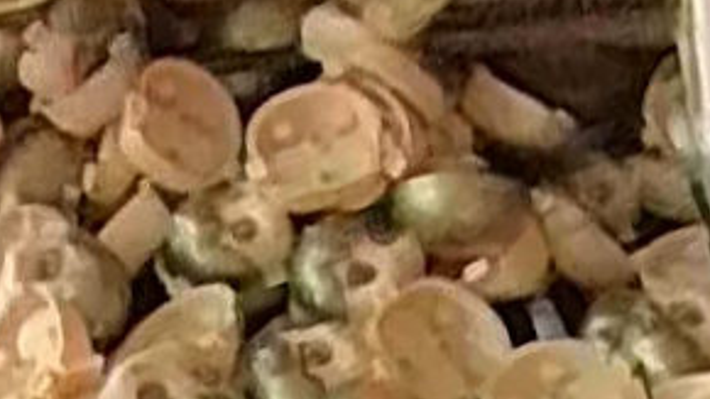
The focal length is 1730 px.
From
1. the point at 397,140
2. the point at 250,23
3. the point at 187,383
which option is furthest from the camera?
the point at 250,23

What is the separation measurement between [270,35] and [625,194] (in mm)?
151

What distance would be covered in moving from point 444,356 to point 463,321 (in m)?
0.013

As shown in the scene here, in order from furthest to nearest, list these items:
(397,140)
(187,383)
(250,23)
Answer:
(250,23) > (397,140) > (187,383)

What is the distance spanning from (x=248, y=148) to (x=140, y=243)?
0.054m

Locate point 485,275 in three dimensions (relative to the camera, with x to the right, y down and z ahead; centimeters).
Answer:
(4.4, 2.6, 59.4)

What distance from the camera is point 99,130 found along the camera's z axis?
2.154 ft

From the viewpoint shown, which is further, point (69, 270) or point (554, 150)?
point (554, 150)

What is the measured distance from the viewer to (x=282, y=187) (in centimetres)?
61.6

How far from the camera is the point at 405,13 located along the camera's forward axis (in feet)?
2.088

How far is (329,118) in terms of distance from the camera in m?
0.629

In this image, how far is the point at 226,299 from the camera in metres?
0.582

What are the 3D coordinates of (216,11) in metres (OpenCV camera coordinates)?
(-0.054, -0.073, 0.678)

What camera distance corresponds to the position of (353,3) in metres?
0.675

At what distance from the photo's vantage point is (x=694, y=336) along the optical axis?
572 mm

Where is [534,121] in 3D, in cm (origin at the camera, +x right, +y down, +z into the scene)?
(6.8, -2.9, 66.6)

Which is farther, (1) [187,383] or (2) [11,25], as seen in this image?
(2) [11,25]

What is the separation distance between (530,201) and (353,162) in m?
0.063

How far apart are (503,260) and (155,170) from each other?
13.2cm

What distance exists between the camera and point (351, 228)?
0.613 metres

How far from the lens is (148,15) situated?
66.1 centimetres

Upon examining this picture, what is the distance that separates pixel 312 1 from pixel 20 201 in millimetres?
144
